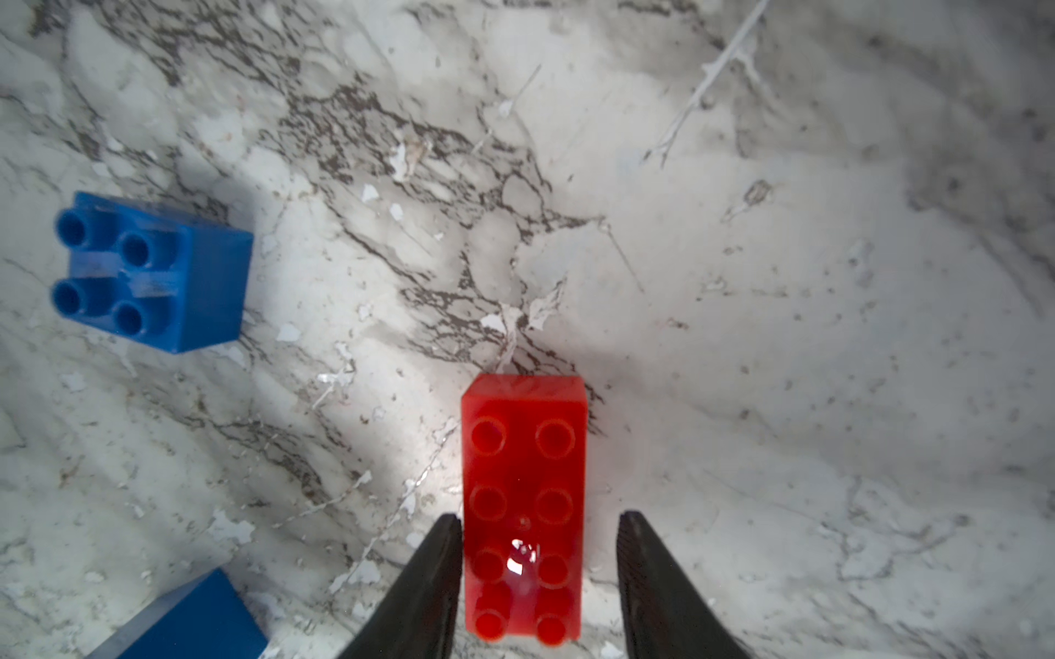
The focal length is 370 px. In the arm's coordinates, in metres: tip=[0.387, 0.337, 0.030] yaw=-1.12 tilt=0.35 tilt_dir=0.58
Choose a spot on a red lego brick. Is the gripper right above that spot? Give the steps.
Red lego brick: at (522, 413)
Where the gripper would land: (532, 537)
Offset right in the picture: about -0.002 m
Offset up in the picture: about 0.032 m
Picture right, in the arm's axes = (cos(yaw), sin(yaw)) = (cos(-1.12), sin(-1.12)) = (0.436, -0.900)
Picture up, in the arm's axes = (-sin(yaw), cos(yaw)) = (0.900, 0.436)
Move = offset right * picture right + offset up * picture up = -0.002 * (0.436, -0.900) + 0.032 * (0.900, 0.436) = (0.028, 0.016) m
Goal = tip + move = (0.387, 0.337) + (0.028, 0.016) = (0.415, 0.353) m
Distance to move = sqrt(0.028^2 + 0.016^2) = 0.032 m
Lined up (within 0.02 m)? 0.032 >= 0.02, so no
